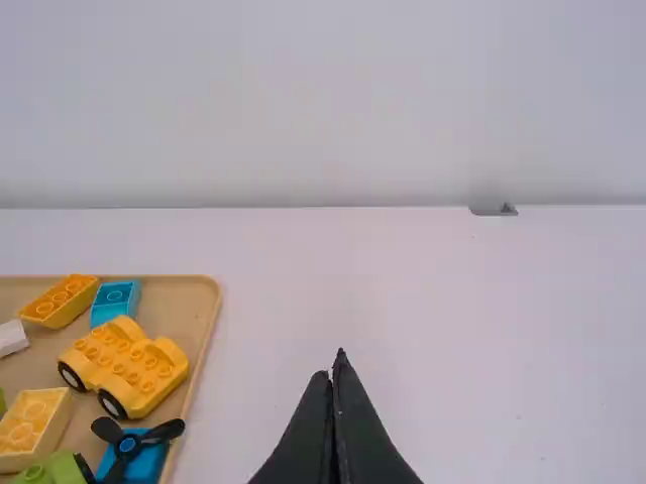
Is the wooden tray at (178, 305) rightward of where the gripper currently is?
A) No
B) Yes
A
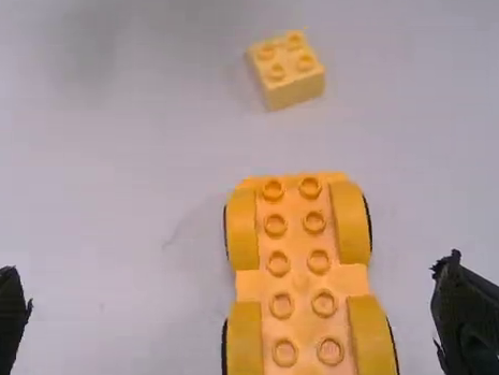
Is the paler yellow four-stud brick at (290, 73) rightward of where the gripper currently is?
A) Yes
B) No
A
